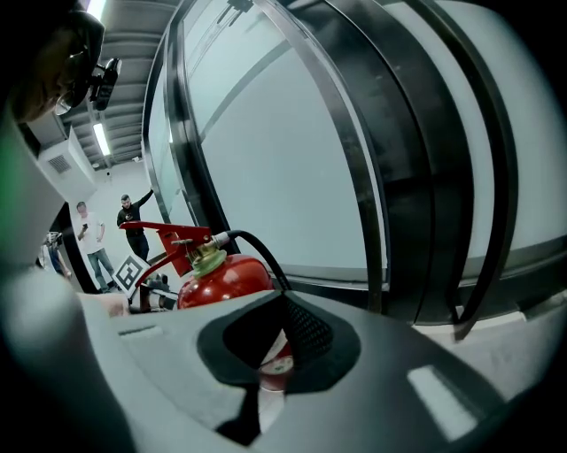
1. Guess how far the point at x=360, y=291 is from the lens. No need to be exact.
32cm
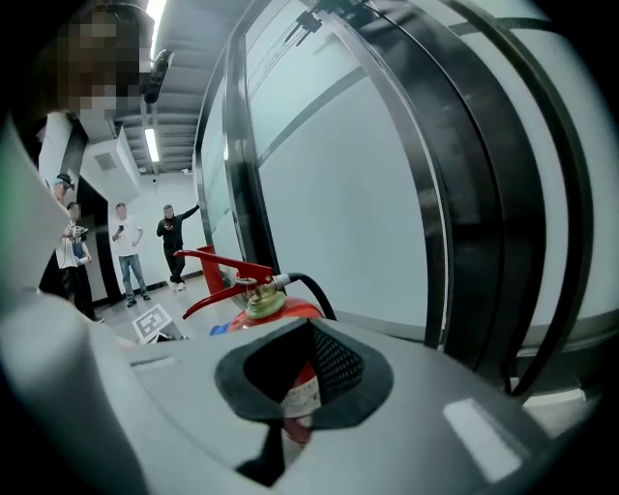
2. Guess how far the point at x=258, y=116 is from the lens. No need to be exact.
53cm
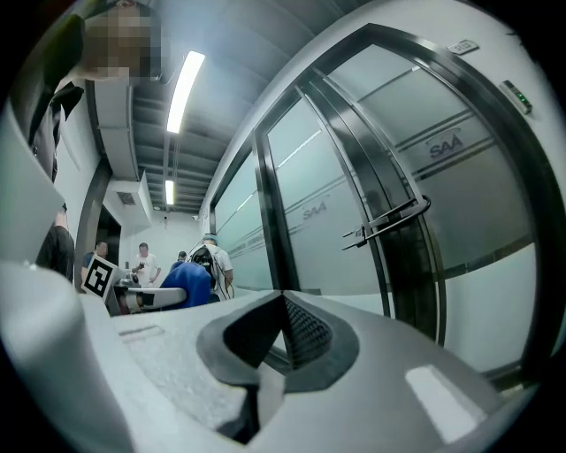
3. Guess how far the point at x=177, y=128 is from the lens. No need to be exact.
145cm
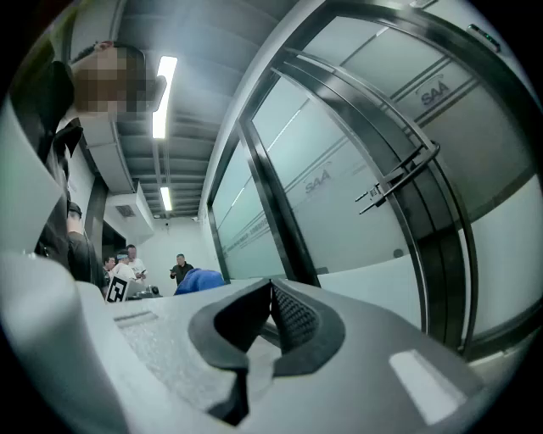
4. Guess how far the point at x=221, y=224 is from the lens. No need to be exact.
231cm
